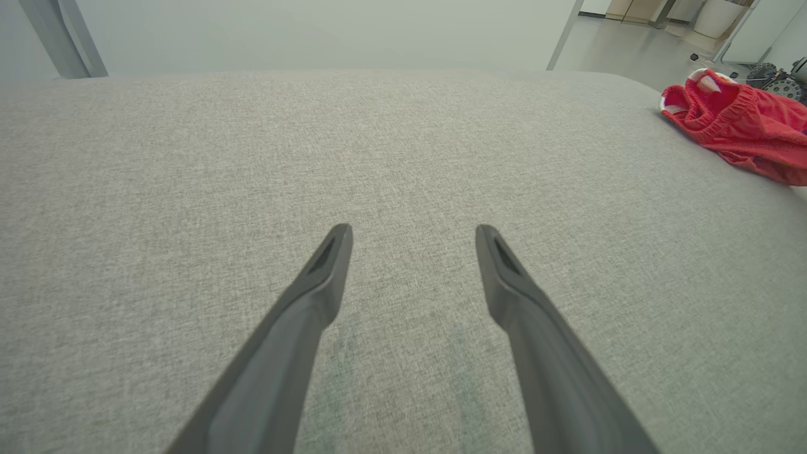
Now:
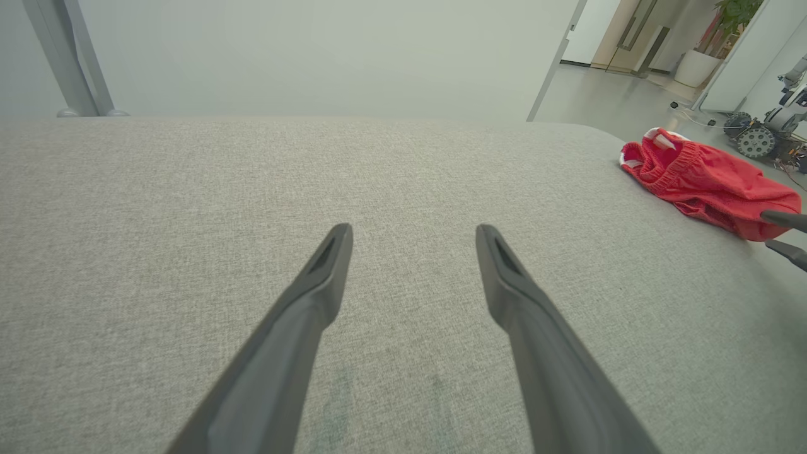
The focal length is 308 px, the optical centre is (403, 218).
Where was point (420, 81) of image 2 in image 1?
[431, 32]
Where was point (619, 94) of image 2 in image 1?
[636, 46]
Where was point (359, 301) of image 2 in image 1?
[395, 262]
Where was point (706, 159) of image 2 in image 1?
[761, 105]
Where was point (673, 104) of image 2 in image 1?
[693, 56]
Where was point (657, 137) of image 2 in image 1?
[702, 80]
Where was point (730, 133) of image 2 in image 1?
[753, 86]
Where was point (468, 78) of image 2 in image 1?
[482, 27]
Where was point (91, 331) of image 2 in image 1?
[94, 305]
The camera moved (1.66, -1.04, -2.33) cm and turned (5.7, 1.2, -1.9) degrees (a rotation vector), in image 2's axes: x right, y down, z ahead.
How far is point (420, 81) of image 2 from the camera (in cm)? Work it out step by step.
Match in image 1: (431, 32)
Lens distortion: small
Without the rotation = (431, 32) rotated by (-5.7, -1.2, 1.9) degrees = (429, 73)
Disparity in x = 429 - 420 = 9 px, too small to triangulate
Estimated depth ≈ 66.3 cm
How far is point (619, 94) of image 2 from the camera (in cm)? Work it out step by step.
Match in image 1: (636, 46)
Lens distortion: too large to triangulate
Estimated depth ≈ 251.4 cm
